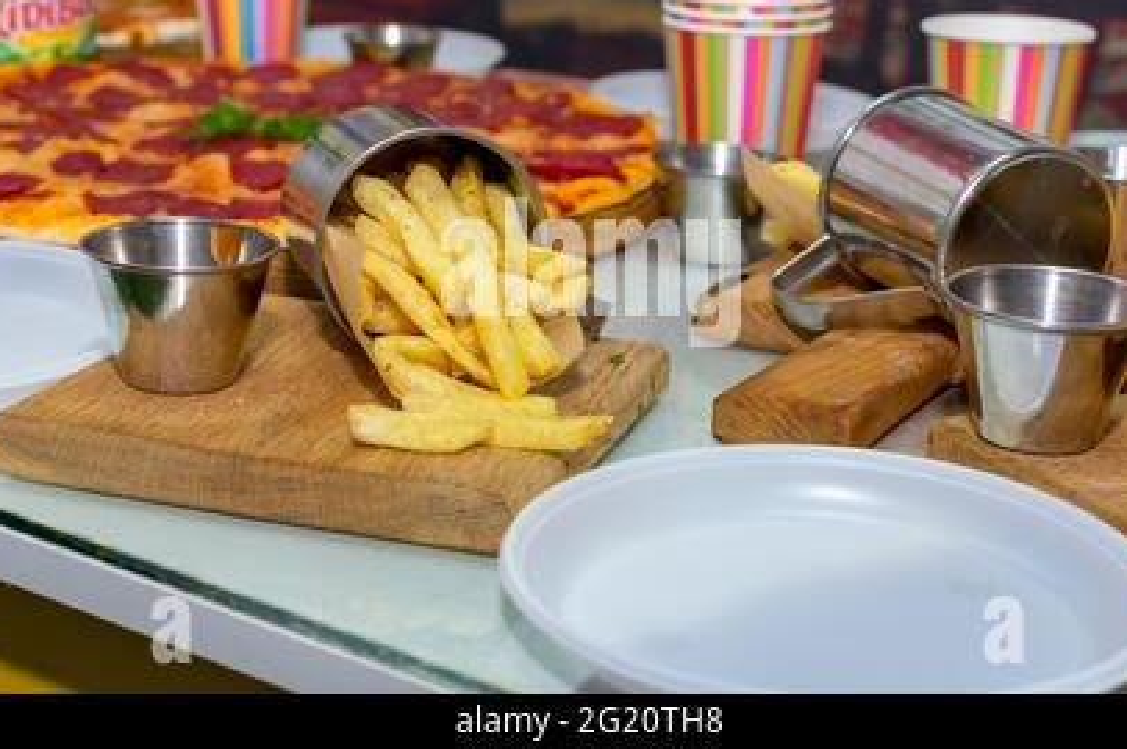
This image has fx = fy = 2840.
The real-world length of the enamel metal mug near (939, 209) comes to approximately 121mm.
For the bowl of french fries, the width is 77mm.
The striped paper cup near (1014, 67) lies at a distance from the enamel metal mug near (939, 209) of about 233mm.
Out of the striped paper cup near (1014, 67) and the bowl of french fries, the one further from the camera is the striped paper cup.
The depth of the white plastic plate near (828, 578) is 870mm.
